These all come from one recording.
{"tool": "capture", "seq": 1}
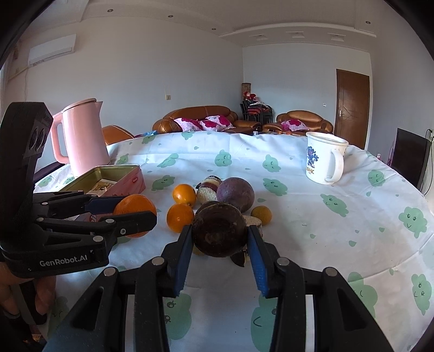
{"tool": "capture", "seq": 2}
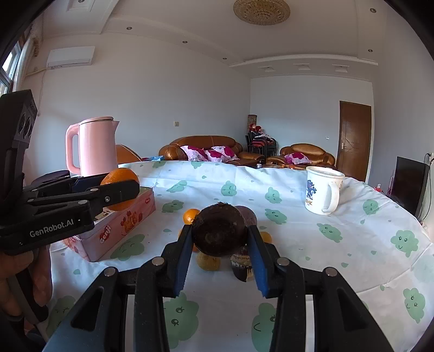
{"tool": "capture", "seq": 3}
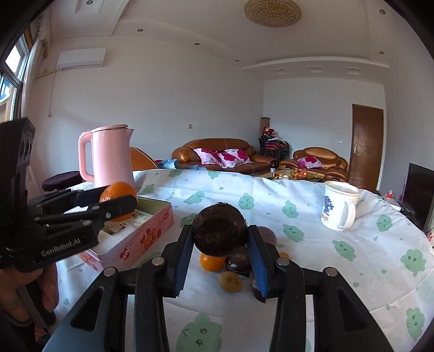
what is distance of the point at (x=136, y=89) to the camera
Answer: 82 inches
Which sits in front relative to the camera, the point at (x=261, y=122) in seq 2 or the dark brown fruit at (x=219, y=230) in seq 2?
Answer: The dark brown fruit at (x=219, y=230) in seq 2
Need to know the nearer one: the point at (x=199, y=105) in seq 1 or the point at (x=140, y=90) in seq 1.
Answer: The point at (x=140, y=90) in seq 1
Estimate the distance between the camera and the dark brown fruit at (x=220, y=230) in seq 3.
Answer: 4 inches
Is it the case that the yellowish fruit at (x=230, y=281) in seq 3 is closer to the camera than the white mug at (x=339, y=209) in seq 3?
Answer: Yep
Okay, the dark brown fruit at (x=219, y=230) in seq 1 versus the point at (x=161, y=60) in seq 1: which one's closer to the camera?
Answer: The dark brown fruit at (x=219, y=230) in seq 1
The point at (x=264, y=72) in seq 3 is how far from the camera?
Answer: 140 inches
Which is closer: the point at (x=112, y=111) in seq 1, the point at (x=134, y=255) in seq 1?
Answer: The point at (x=134, y=255) in seq 1
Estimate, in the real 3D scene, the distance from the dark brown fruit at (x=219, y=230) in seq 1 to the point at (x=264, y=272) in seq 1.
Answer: 2 inches
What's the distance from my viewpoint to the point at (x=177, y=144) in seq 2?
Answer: 110 inches
